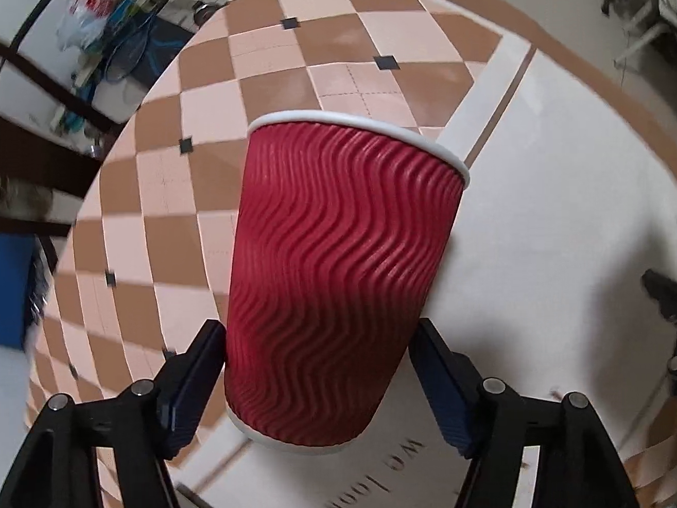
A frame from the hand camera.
Prompt: Of the red ribbed paper cup and the tablecloth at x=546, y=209, which is a longer way from the camera?
Response: the tablecloth

Prompt: Verify: width of the red ribbed paper cup > 10 cm? (yes/no)
Response: no

Prompt: What's the spatial distance between the red ribbed paper cup at x=335, y=281 and the tablecloth (cm)?
Response: about 13.6 cm

